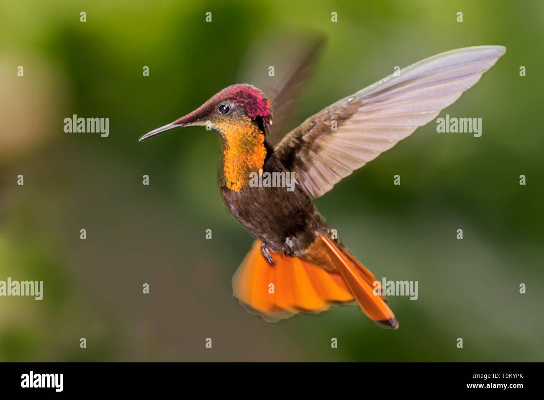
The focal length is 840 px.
Q: I'd like to know the distance between the spot at (291,248) and the hummingbird at (315,168). In cm, please.
A: around 2.2 cm
Q: what is distance of the spot at (337,112) to the camera
In cm, please.
A: around 20.3 cm
Q: What is the depth separation between the spot at (237,98) and the spot at (291,248), the farther of the two? In cm, please.
A: around 3.3 cm
Q: Range to the hummingbird at (315,168)? In cm, please.
A: around 21.3 cm
Q: what is distance between the spot at (254,68) and the spot at (237,98)
In cm, please.
A: around 4.0 cm
Q: If I'm looking through this camera, how far away is the spot at (254,68)? In cm, please.
A: around 22.3 cm
